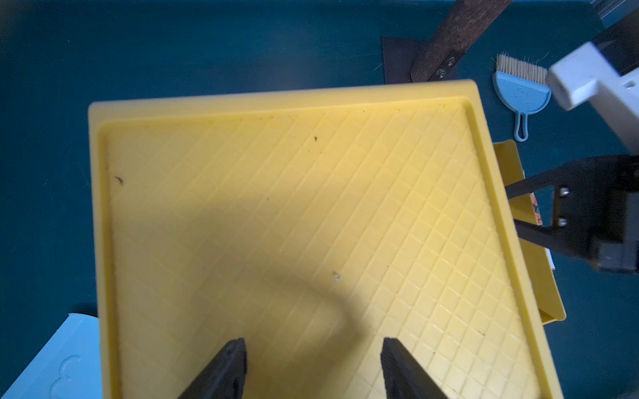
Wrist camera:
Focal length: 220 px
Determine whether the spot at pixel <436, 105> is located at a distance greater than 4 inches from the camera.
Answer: Yes.
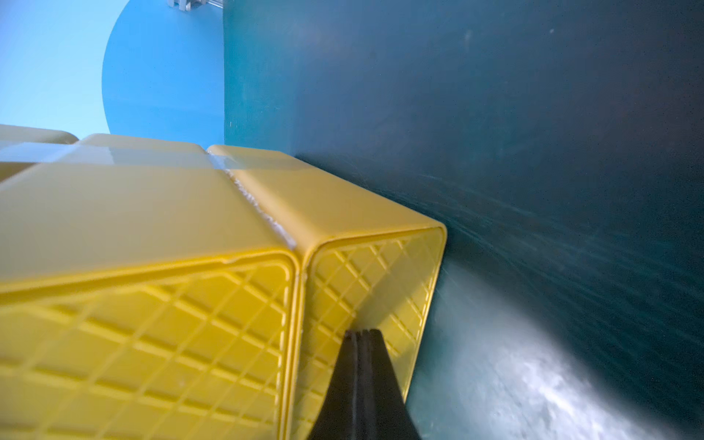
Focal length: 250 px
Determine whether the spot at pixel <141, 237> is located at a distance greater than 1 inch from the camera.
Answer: Yes.
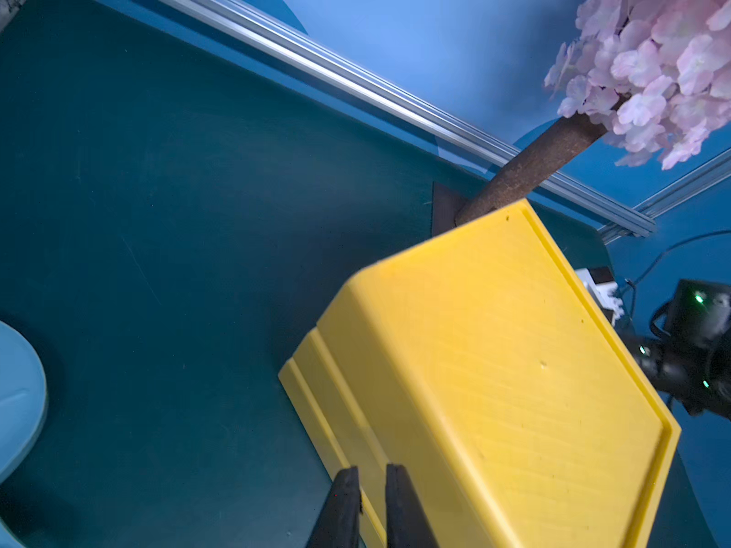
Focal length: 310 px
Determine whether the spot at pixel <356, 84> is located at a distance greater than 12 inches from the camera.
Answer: Yes.
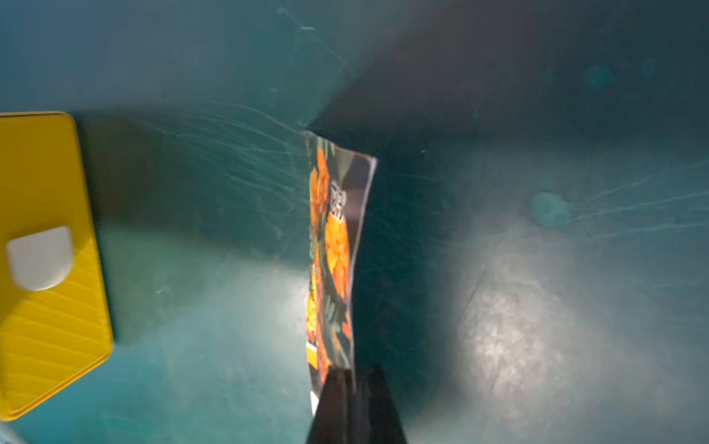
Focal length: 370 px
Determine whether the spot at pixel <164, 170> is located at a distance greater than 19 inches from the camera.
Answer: No.
